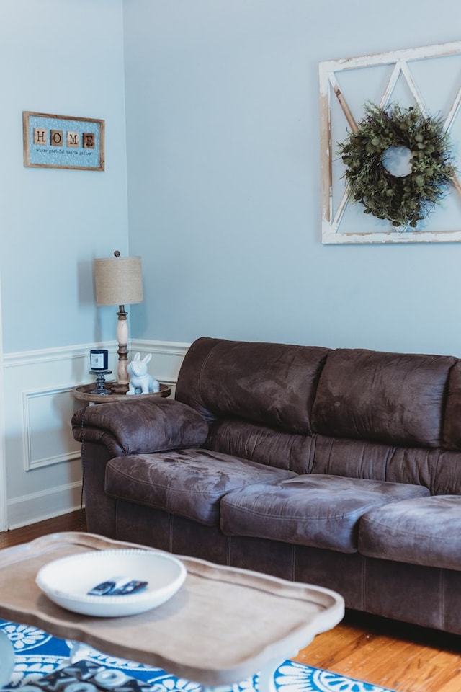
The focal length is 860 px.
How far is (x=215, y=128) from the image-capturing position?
4406 millimetres

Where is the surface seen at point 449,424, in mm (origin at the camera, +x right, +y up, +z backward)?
(835, -297, -3262)

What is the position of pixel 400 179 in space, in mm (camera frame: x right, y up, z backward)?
(722, 707, -3631)

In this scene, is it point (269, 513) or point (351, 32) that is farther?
point (351, 32)

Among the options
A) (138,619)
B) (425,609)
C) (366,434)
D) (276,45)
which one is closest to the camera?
(138,619)

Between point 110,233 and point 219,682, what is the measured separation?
3307 mm

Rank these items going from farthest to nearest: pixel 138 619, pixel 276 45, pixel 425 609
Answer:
pixel 276 45 > pixel 425 609 > pixel 138 619

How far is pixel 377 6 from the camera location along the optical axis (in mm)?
3742

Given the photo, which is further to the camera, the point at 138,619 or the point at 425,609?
the point at 425,609

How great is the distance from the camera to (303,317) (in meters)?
4.14

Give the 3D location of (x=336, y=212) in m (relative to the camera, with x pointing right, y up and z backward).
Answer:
(0.49, 0.62, -3.95)

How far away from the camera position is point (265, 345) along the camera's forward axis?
3957 mm

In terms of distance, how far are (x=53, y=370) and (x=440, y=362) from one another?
6.74ft

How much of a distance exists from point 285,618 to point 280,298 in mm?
2335

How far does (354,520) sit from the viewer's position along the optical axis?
2.90m

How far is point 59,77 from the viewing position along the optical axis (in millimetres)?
4410

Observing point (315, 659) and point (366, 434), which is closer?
point (315, 659)

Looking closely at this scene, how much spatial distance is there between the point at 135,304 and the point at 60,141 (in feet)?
3.20

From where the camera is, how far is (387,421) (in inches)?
133

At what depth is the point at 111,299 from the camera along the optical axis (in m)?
4.32

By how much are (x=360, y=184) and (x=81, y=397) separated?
169cm

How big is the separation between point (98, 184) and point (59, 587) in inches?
114

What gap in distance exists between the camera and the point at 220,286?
446cm
